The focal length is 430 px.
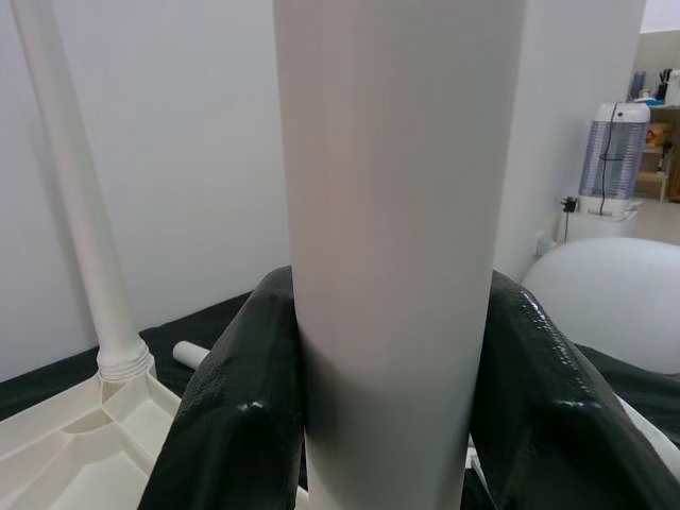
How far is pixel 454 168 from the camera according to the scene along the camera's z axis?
0.057 metres

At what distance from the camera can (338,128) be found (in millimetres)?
56

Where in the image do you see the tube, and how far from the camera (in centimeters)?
(393, 266), 5.8 centimeters

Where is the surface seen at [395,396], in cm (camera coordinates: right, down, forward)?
(0.8, 2.1, 6.4)

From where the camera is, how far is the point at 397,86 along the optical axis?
0.054 metres

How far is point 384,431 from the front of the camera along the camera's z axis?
0.066 meters

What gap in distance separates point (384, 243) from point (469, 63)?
0.025 meters

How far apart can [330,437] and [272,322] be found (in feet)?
0.073

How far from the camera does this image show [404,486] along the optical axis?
0.071 meters

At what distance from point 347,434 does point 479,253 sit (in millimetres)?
35

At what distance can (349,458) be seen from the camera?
0.071 meters

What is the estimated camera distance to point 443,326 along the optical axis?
0.061 metres

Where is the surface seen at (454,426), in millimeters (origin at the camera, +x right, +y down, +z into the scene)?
(18, 28, 69)

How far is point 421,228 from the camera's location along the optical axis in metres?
0.057

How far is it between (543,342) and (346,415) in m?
0.031
